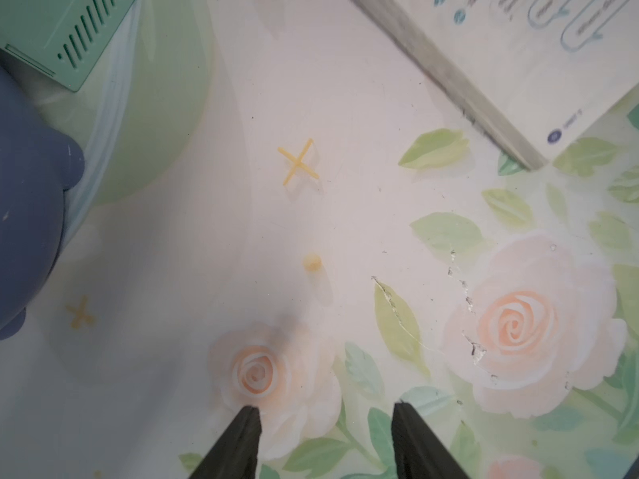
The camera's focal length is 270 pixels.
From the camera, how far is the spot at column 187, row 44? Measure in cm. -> Depth: 18.0 centimetres.
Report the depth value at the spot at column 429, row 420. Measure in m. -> Estimated at 0.174 metres.
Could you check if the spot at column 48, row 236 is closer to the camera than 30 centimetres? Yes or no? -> Yes.
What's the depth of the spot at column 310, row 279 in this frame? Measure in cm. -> 17.8 centimetres from the camera.
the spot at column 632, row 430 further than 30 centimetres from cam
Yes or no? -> No.
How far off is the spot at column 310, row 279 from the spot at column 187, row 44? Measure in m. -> About 0.164 metres apart.
